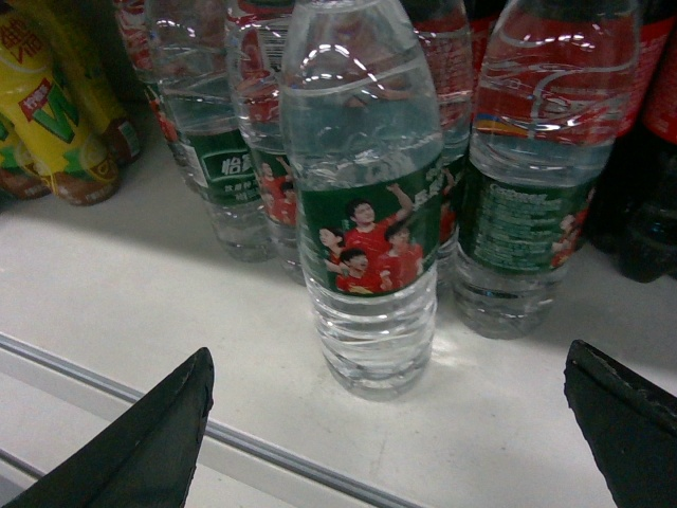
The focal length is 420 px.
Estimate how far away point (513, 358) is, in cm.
25.8
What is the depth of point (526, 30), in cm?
16.5
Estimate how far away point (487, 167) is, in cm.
19.6
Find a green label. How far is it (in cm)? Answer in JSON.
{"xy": [518, 228], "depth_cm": 20.3}
